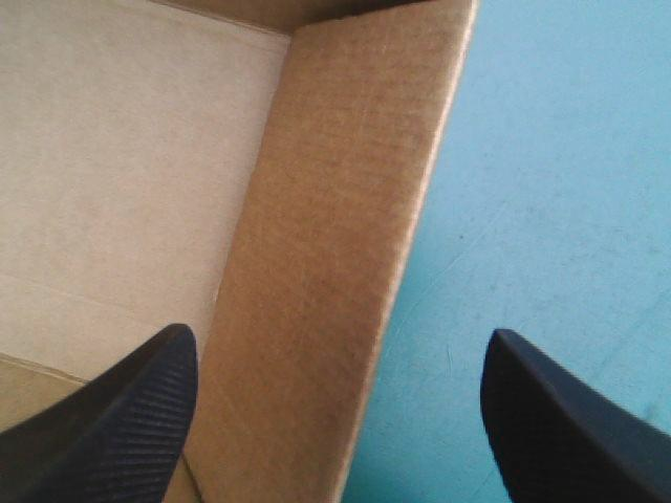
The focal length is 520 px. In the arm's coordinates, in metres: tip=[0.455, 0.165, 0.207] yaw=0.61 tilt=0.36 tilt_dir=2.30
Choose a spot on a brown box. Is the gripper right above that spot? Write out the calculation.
Brown box: pixel (215, 173)
Where the gripper would land: (347, 294)
Error right in the image: about -0.063 m
Error up in the image: about 0.055 m
Image right, in the arm's axes = (cos(yaw), sin(yaw)) = (cos(0.61), sin(0.61)) = (0.820, 0.573)
Image up, in the arm's axes = (-sin(yaw), cos(yaw)) = (-0.573, 0.820)
Move = error right * image right + error up * image up = -0.063 * (0.820, 0.573) + 0.055 * (-0.573, 0.820) = (-0.083, 0.009) m
Target = tip + move = (0.455, 0.165) + (-0.083, 0.009) = (0.372, 0.174) m
Distance to move = sqrt((-0.083)^2 + 0.009^2) = 0.083 m
Lined up (within 0.02 m)? 0.083 >= 0.02, so no
